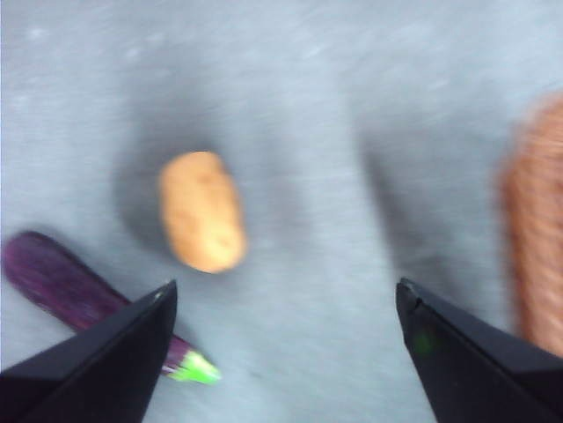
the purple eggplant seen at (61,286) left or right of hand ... left
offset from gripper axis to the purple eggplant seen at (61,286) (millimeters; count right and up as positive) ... (-154, -71)
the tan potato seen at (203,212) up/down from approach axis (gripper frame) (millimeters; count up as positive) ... -33
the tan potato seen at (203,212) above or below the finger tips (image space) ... above
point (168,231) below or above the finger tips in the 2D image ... above
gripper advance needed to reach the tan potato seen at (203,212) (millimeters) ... 166
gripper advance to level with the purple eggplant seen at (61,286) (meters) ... 0.12
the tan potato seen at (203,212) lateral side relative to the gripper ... left
